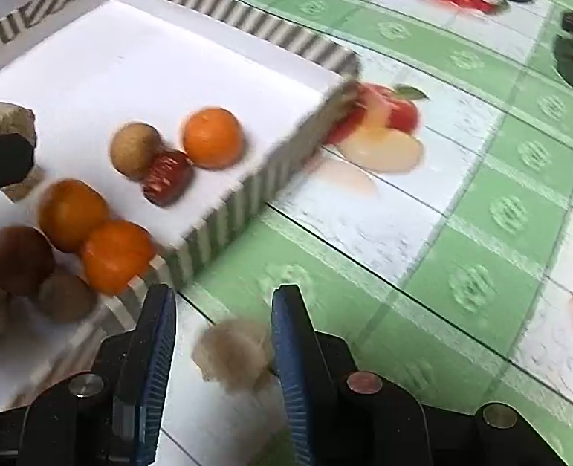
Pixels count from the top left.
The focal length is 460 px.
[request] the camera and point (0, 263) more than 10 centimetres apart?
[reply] Yes.
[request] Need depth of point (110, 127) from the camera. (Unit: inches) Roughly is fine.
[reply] 9 inches.
